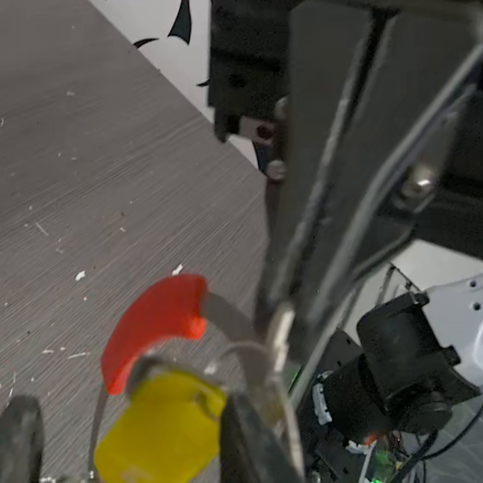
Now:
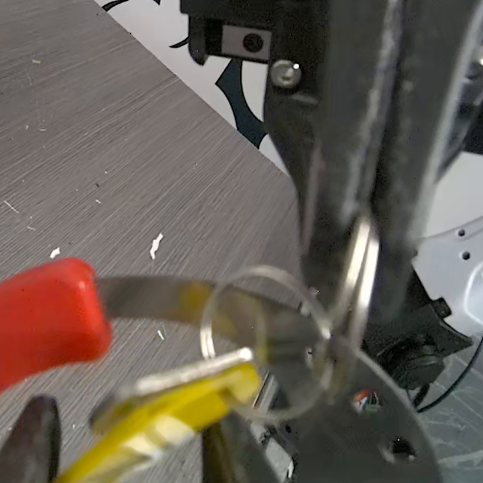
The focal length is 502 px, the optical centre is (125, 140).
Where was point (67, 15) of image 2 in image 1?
[101, 51]
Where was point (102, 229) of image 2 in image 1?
[126, 256]
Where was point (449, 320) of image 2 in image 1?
[458, 368]
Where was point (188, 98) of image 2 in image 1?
[212, 136]
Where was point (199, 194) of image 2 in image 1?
[219, 229]
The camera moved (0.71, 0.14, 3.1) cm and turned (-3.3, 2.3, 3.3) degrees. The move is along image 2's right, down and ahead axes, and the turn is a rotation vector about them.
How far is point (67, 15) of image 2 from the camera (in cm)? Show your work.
Match in image 1: (101, 51)
Lens distortion: small, but non-square pixels can throw off triangulation
Depth ≈ 72.7 cm
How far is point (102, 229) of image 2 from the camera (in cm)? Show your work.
Match in image 1: (126, 256)
Lens distortion: small, but non-square pixels can throw off triangulation
Depth ≈ 49.1 cm
